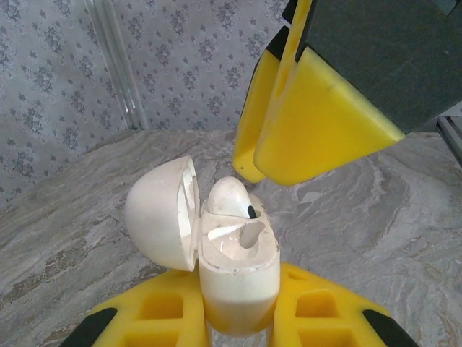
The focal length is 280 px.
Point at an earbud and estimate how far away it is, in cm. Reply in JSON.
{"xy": [228, 198], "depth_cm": 7.3}
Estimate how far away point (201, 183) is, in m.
0.46
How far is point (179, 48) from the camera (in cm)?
65.8
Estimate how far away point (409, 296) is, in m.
0.25
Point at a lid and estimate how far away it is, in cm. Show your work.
Position in the image: (162, 207)
Edge pixels: (158, 263), (165, 163)
Apparent size = sqrt((165 - 158)^2 + (263 - 163)^2) = 100 px
True size ≈ 2.3 cm
Depth = focal length * true size / apparent size = 280 * 2.3 / 100 = 6.4 cm
